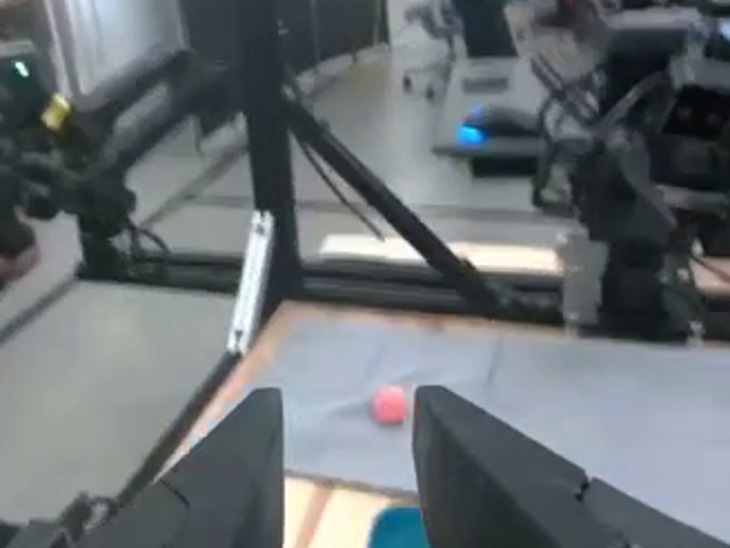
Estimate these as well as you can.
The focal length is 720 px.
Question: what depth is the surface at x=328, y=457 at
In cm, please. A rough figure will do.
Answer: 58 centimeters

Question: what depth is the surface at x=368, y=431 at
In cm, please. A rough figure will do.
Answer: 60 centimeters

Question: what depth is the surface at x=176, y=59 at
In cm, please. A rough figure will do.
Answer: 87 centimeters

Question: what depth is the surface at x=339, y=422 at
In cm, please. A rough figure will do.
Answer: 61 centimeters

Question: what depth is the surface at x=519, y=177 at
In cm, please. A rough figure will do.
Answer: 106 centimeters

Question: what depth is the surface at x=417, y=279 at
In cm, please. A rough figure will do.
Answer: 81 centimeters

